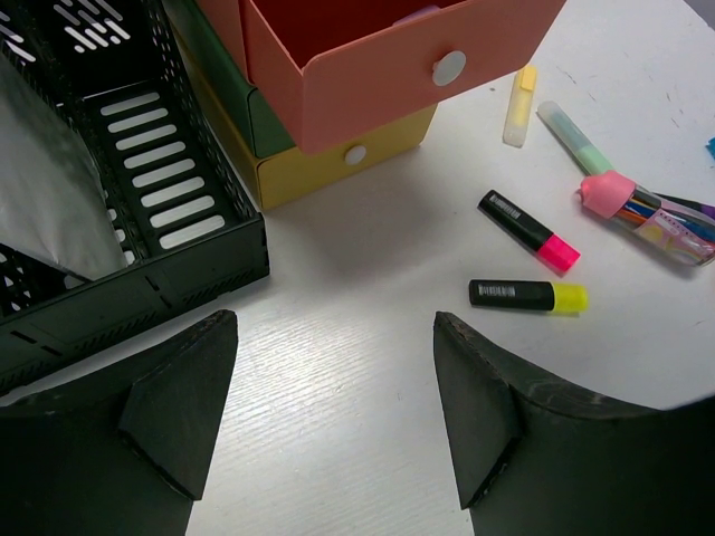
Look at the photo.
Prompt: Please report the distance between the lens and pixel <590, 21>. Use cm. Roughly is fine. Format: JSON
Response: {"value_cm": 59}

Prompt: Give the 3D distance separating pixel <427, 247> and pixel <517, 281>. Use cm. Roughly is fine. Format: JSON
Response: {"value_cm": 9}

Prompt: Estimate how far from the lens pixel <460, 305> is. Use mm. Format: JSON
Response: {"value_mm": 392}

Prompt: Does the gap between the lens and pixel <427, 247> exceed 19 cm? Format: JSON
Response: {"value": true}

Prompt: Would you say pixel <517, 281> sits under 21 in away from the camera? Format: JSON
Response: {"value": true}

